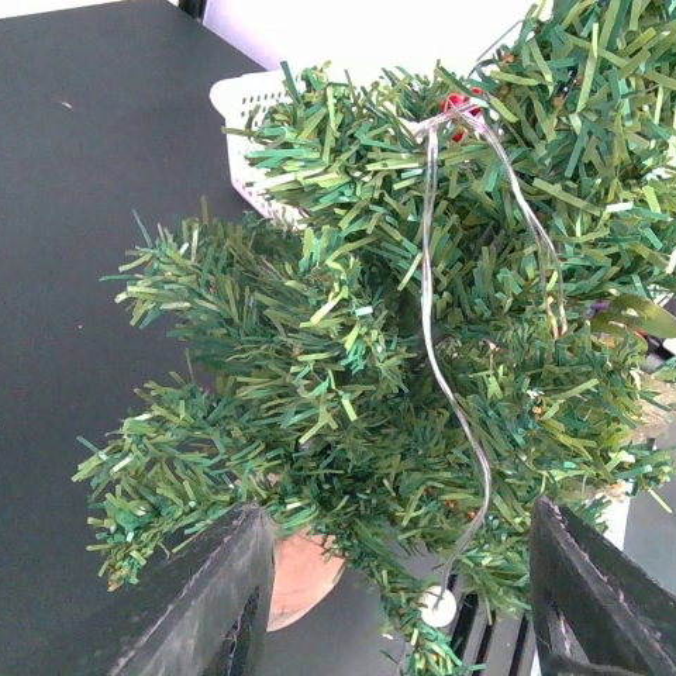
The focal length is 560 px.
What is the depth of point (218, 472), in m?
0.205
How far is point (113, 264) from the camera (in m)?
0.485
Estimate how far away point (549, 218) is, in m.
0.154
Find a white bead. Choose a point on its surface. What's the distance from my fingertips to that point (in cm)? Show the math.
Where the fingertips would meet: at (405, 533), depth: about 9.6 cm
White bead: at (438, 609), depth: about 22.3 cm
Ahead = object depth - fingertip depth = 22.3 - 9.6 = 12.7 cm
Right of the fingertips: about 1.4 cm
Down from the fingertips: about 7.5 cm
Distance = sqrt(ahead^2 + right^2 + down^2) = sqrt(12.7^2 + 1.4^2 + 7.5^2) = 14.8 cm
